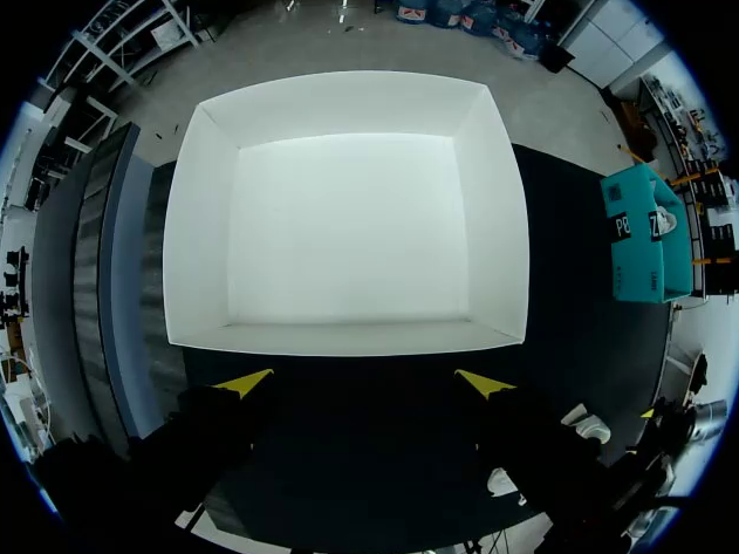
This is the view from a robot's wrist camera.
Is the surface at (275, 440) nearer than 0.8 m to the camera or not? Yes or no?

Yes

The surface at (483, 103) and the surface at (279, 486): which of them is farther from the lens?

surface at (279, 486)

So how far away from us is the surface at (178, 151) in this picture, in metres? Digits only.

0.340

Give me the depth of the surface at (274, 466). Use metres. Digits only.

0.337

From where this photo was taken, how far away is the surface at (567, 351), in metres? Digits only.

0.353

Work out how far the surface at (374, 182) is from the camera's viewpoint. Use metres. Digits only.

0.347

